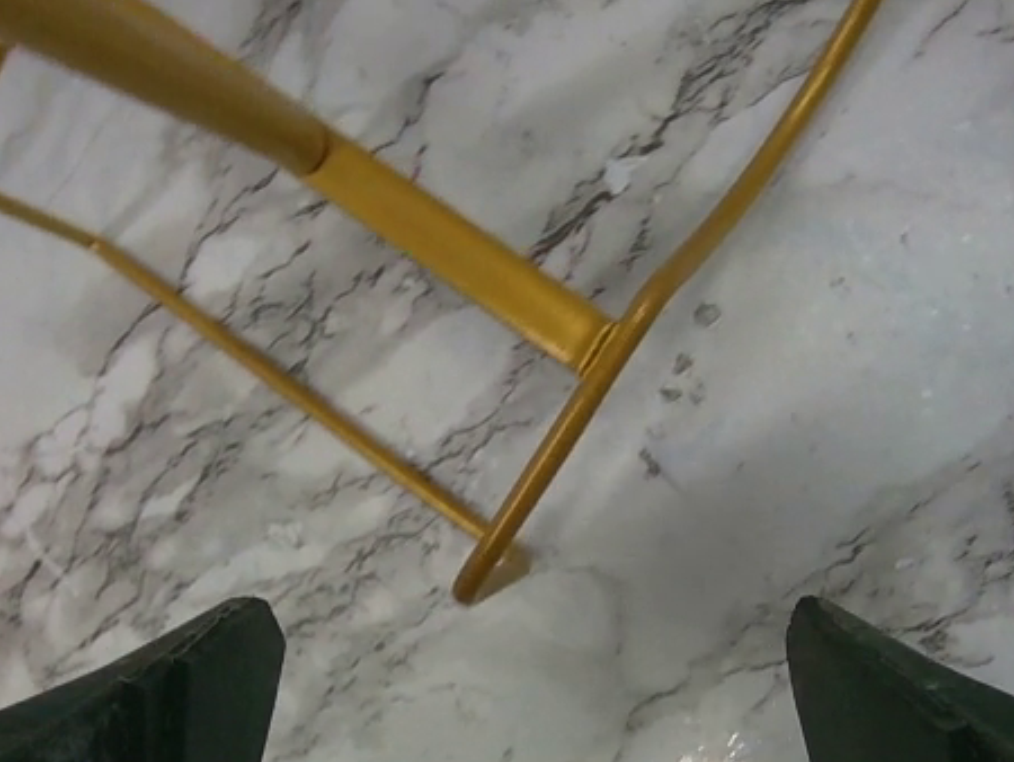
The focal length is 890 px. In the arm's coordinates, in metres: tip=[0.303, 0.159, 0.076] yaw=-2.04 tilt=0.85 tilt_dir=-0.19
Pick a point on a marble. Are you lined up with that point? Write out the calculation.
Marble: at (958, 400)
Going straight down, the gripper lands at: (620, 575)
Offset right in the image ≈ 0.073 m
Offset up in the image ≈ 0.039 m
Image right, in the arm's axes = (cos(yaw), sin(yaw)) = (cos(-2.04), sin(-2.04)) = (-0.452, -0.892)
Image up, in the arm's axes = (-sin(yaw), cos(yaw)) = (0.892, -0.452)
Move = offset right × image right + offset up × image up = 0.073 × (-0.452, -0.892) + 0.039 × (0.892, -0.452) = (0.002, -0.083) m
New position = tip + move = (0.303, 0.159) + (0.002, -0.083) = (0.305, 0.076) m
Length of the move = √(0.002² + (-0.083)²) = 0.083 m
Lined up (within 0.02 m)? 0.083 ≥ 0.02, so no
